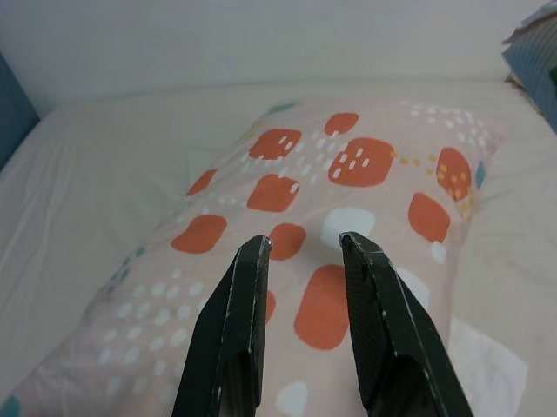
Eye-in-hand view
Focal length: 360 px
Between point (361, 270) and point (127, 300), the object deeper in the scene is point (127, 300).
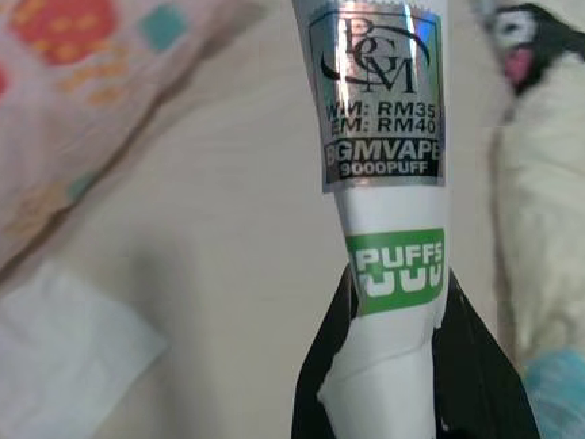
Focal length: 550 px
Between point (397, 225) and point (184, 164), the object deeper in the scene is point (184, 164).
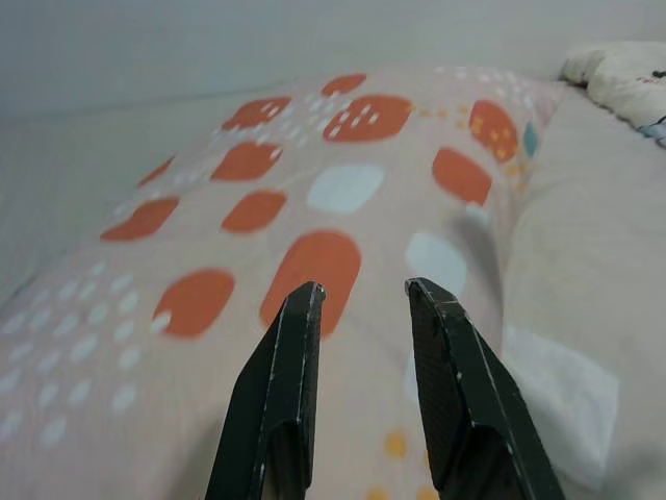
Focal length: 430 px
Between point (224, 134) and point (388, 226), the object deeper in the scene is point (224, 134).
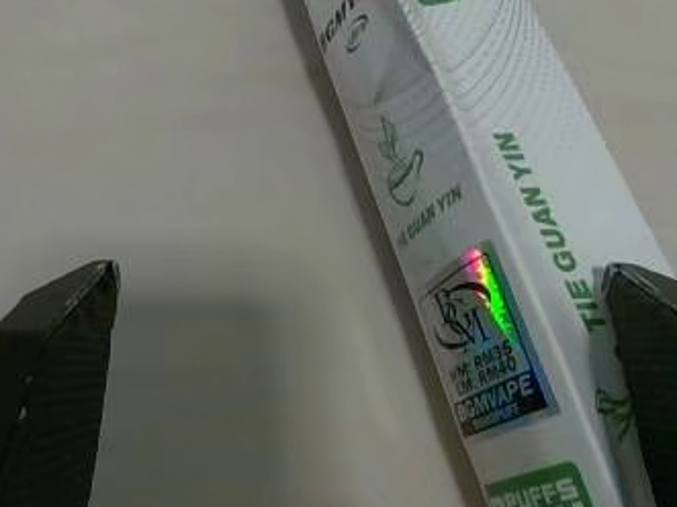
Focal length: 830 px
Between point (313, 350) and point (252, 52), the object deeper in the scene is point (252, 52).
